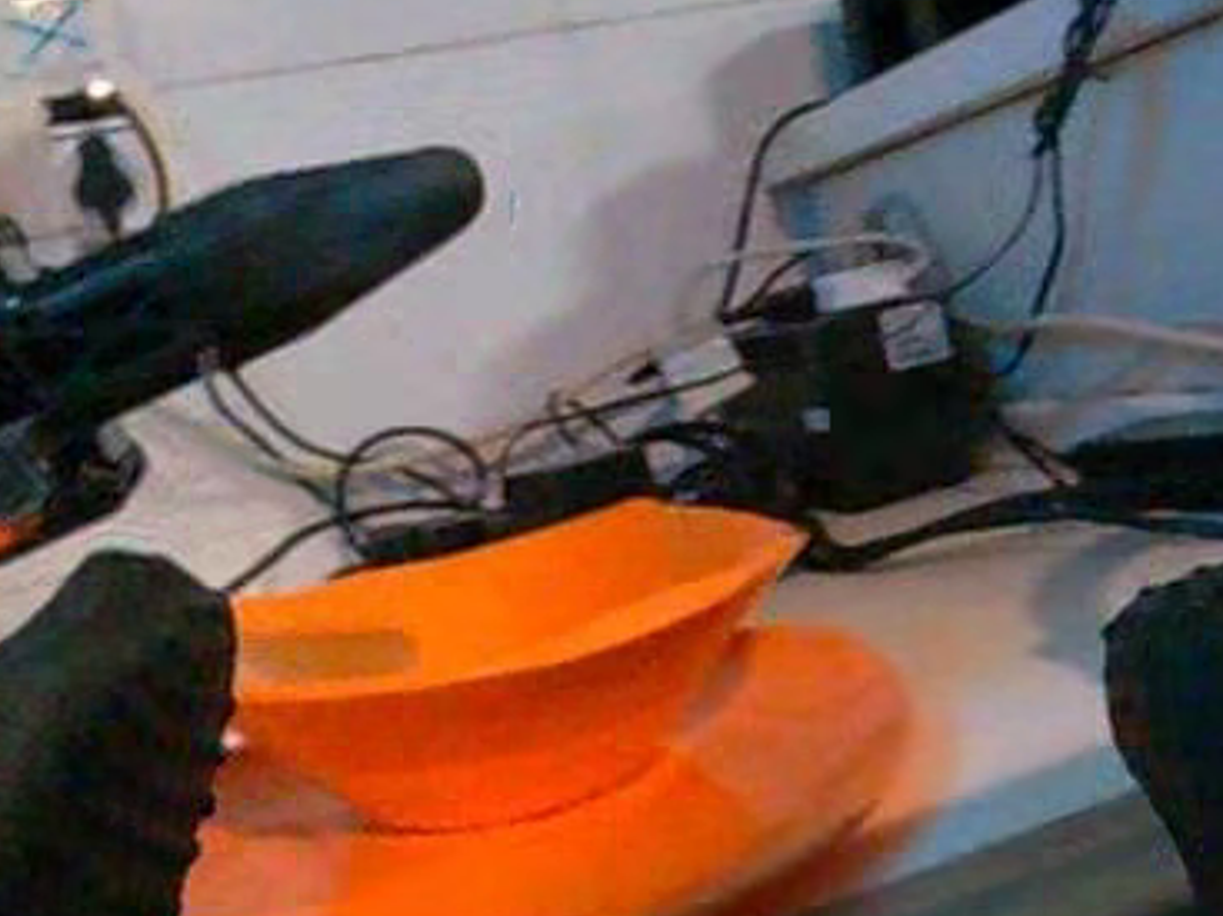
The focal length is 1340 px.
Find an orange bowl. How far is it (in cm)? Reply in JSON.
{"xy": [508, 681], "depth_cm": 29.2}
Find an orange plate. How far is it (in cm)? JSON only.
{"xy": [308, 907], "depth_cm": 32.8}
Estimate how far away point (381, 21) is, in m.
0.843
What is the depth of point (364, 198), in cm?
24.0
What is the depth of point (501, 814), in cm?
34.5
